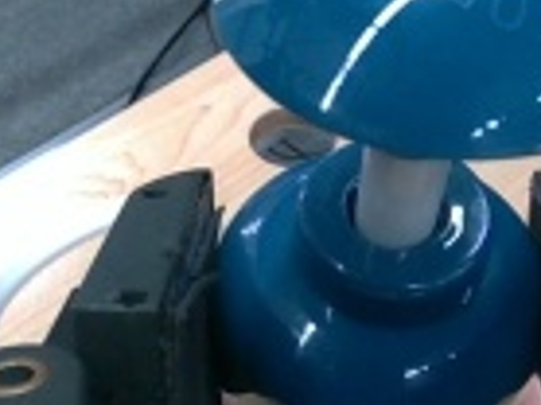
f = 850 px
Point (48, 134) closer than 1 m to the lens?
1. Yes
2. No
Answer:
2
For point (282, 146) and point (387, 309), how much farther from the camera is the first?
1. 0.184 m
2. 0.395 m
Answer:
2
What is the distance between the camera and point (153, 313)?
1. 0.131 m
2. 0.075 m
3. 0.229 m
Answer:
2
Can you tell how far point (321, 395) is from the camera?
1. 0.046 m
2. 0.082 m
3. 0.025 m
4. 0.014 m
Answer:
2
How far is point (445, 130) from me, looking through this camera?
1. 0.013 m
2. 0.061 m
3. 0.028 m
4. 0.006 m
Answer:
2
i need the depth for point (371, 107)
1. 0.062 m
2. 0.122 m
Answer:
1
